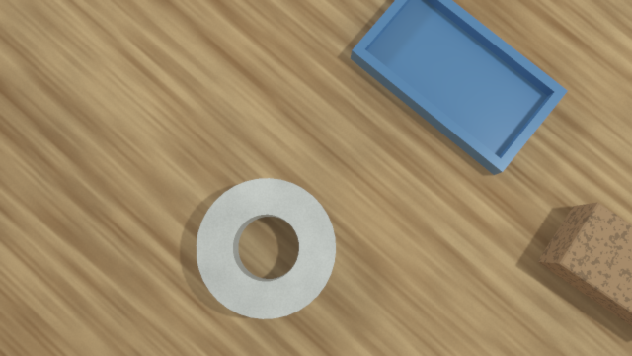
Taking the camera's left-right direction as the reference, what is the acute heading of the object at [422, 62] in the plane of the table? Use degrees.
40
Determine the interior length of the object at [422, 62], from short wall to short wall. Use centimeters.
8.9
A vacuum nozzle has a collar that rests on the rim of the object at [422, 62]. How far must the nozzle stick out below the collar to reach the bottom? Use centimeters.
0.8
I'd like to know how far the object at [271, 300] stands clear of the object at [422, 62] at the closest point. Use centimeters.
7.1
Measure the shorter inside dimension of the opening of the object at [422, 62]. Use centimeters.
4.5
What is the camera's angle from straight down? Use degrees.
7
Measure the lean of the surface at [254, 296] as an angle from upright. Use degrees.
90
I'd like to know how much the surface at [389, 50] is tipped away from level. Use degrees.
0
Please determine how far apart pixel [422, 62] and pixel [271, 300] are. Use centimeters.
14.5
